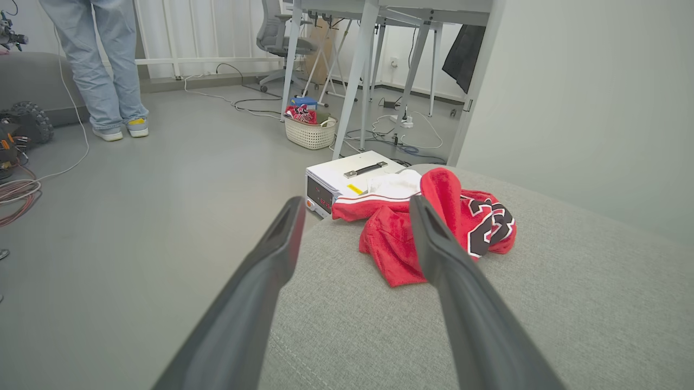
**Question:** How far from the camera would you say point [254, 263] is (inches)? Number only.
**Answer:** 3.0

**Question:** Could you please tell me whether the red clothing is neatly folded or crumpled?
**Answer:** It is crumpled.

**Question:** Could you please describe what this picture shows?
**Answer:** A gripper's two dark fingers reach toward a crumpled red garment on a grey fabric surface, in a room with a standing person, a basket, an office chair and cables in the background.

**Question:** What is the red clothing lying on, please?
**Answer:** It is lying on a grey, fabric-covered surface.

